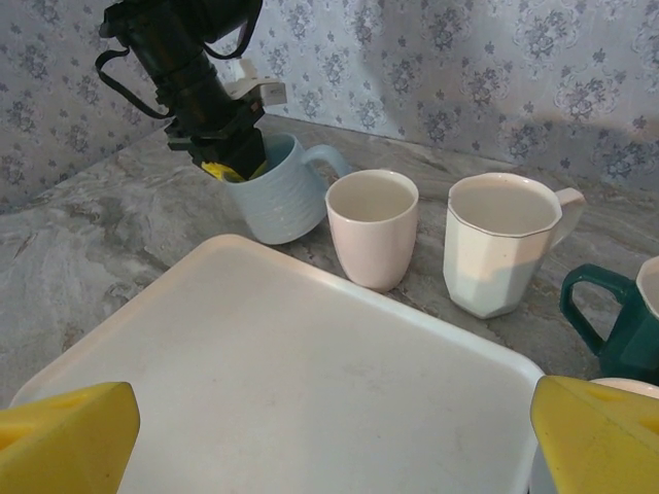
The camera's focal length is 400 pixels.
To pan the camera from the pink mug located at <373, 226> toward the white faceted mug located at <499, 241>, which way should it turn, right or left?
Right.

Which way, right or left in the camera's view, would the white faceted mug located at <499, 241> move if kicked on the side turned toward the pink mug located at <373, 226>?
Right.

